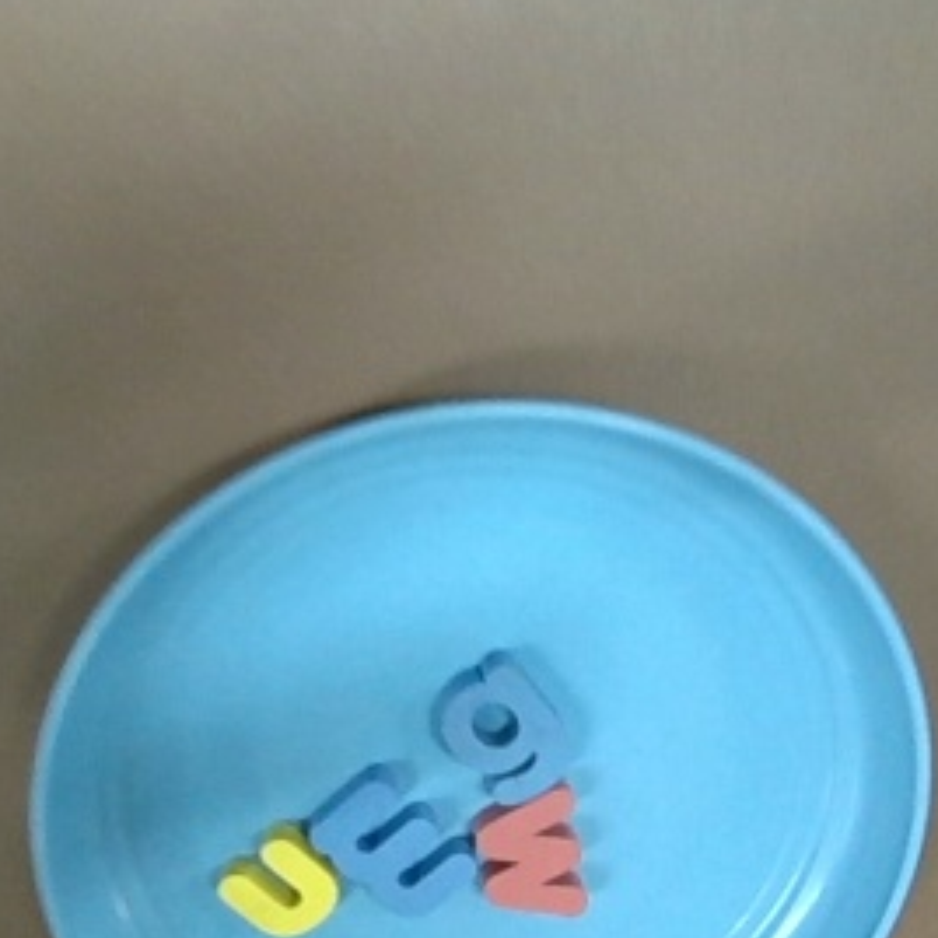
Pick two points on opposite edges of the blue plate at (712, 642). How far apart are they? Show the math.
True size ≈ 19.5 cm
Edges: (33, 792), (929, 792)
Size in pixels = 929 − 33 = 896 px
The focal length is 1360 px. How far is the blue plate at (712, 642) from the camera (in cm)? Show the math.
Distance = focal length × true size ÷ size in pixels = 1360 × 19.5 ÷ 896 = 29.6 cm
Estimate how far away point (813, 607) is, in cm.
29.6
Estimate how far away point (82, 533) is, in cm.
29.2
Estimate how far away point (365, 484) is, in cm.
28.2
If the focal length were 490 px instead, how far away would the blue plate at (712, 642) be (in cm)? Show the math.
Distance = focal length × true size ÷ size in pixels = 490 × 19.5 ÷ 896 = 10.7 cm
